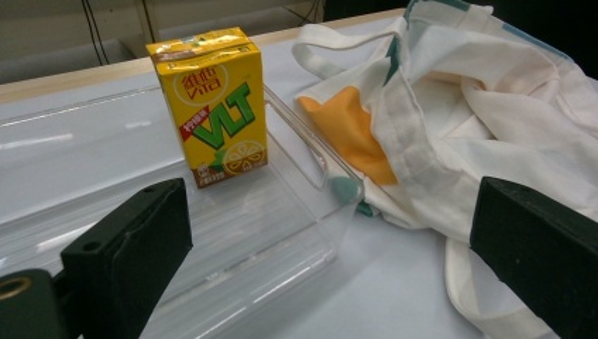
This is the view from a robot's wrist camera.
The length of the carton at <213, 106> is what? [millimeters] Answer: 114mm
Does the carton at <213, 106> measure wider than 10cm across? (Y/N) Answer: N
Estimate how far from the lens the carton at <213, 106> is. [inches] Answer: 8.2in
